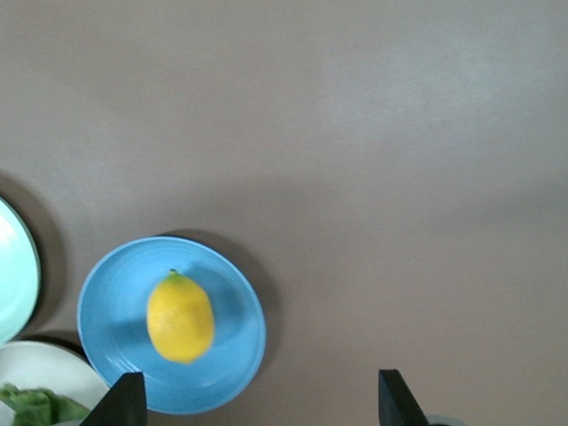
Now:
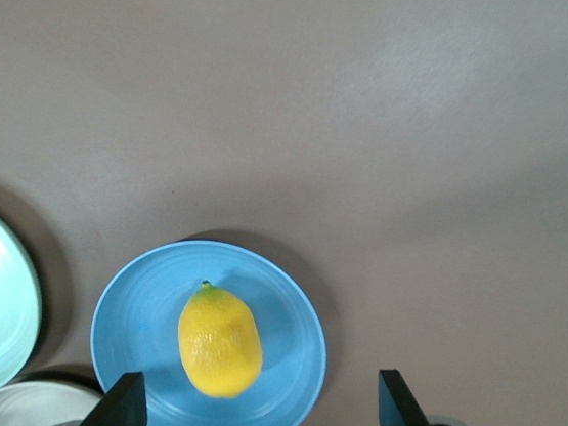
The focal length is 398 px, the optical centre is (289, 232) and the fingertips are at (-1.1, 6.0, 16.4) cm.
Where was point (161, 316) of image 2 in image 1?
[137, 295]
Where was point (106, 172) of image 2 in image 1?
[101, 176]
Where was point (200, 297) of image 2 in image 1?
[166, 281]
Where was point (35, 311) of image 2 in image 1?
[34, 285]
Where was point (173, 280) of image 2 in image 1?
[149, 266]
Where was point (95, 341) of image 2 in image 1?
[81, 312]
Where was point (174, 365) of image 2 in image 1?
[142, 332]
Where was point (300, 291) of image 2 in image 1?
[248, 284]
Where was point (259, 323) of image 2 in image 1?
[215, 306]
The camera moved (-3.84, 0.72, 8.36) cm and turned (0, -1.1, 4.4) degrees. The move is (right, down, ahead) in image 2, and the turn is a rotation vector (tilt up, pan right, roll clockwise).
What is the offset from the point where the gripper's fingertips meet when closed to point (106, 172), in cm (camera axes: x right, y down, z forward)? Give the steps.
In image 1: (101, 176)
Lens distortion: small
With the camera's turn undone = (101, 176) rotated by (0, 1.1, -4.4) degrees = (107, 191)
Disparity in y = 191 - 172 = 19 px
Pixels from centre = 191 - 232 = -41 px
Depth = (focal length · move down - pixels from centre · move ahead) / disparity = (398 · 0.72 - (-41) · 8.36) / 19 = (286.56 - (-342.76)) / 19 = 629.32 / 19 = 33.1 cm
Right of the camera = (x - centre x) · depth / focal length = (106 - 289) · 33.1 / 398 = -15.2 cm
Down from the camera = (y - centre y) · depth / focal length = (172 - 232) · 33.1 / 398 = -5.0 cm
Offset = (right, down, depth) - fingertips = (-15.2, -5.0, 33.1) - (-1.1, 6.0, 16.4) = (-14.1, -11.0, 16.7) cm
Between the fingers? no
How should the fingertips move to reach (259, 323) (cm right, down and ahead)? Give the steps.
In image 1: (215, 306)
Lens distortion: small
With the camera's turn undone = (215, 306) rotated by (0, 1.1, -4.4) degrees = (229, 311)
Disparity in x = 229 - 259 = -30 px
Pixels from centre = 229 - 289 = -60 px
Depth = (focal length · move right - pixels from centre · move ahead) / disparity = (398 · (-3.84) - (-60) · 8.36) / (-30) = (-1528.32 - (-501.6)) / (-30) = -1026.72 / (-30) = 34.2 cm
Right of the camera = (x - centre x) · depth / focal length = (259 - 289) · 34.2 / 398 = -2.6 cm
Down from the camera = (y - centre y) · depth / focal length = (323 - 232) · 34.2 / 398 = 7.8 cm
Offset = (right, down, depth) - fingertips = (-2.6, 7.8, 34.2) - (-1.1, 6.0, 16.4) = (-1.5, 1.8, 17.8) cm
Between the fingers? no
